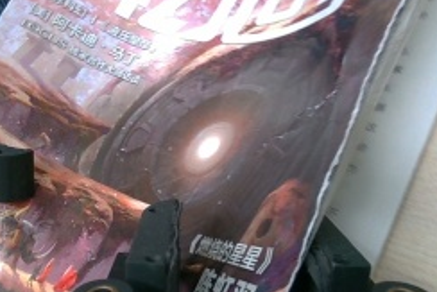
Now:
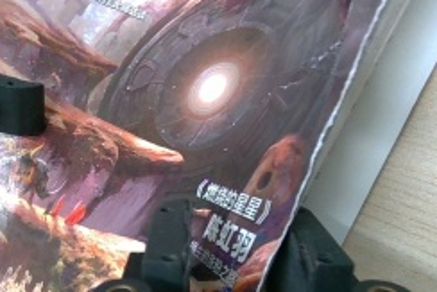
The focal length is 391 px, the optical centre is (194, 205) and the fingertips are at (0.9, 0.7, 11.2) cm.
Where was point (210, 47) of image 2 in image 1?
[205, 110]
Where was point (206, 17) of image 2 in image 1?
[201, 82]
